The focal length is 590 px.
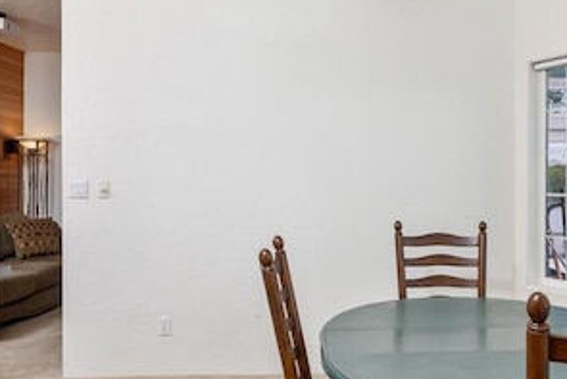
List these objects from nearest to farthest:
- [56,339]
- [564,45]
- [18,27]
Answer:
1. [564,45]
2. [56,339]
3. [18,27]

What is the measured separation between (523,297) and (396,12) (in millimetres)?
1969

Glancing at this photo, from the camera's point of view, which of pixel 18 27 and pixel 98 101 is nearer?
pixel 98 101

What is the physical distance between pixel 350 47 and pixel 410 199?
1022 mm

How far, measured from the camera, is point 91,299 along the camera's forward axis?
12.4ft

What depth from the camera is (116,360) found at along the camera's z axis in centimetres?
377

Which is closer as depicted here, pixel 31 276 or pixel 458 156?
pixel 458 156

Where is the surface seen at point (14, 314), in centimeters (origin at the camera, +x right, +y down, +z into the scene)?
(-213, 101, 507)

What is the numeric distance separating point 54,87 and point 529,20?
16.9 feet

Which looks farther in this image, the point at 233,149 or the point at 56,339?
the point at 56,339

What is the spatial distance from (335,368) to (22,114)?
6.21 metres

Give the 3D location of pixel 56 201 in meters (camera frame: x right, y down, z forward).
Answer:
(-2.45, 0.13, 6.84)

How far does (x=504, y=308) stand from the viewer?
2.16 metres

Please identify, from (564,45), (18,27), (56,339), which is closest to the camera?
(564,45)

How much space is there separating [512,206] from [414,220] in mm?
632

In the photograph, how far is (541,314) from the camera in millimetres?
872

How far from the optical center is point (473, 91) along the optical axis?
3588 mm

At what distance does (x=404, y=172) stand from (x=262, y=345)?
1392mm

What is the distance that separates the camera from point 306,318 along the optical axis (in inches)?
146

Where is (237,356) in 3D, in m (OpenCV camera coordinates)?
(-0.27, 1.04, 3.71)

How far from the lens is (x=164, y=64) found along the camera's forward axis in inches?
148

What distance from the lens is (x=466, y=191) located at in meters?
3.59

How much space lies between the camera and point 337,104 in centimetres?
366
